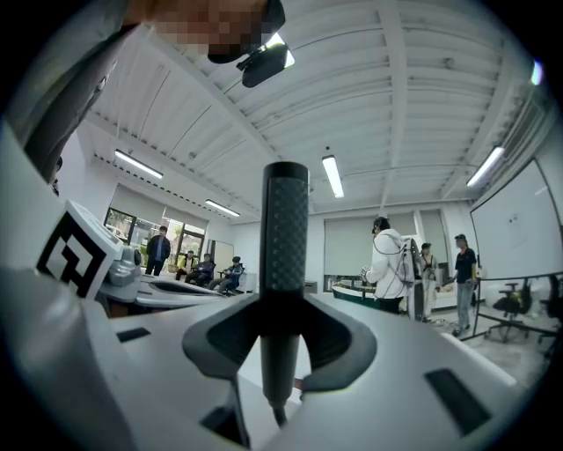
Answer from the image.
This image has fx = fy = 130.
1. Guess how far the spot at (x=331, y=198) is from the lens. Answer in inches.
127.0 inches.
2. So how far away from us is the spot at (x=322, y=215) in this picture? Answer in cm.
378.5 centimetres.
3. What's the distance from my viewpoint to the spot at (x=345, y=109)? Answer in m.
1.198 metres.
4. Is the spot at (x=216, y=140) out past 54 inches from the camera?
Yes.
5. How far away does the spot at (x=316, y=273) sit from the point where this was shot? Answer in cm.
340.5 centimetres.
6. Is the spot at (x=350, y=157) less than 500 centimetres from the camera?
Yes.
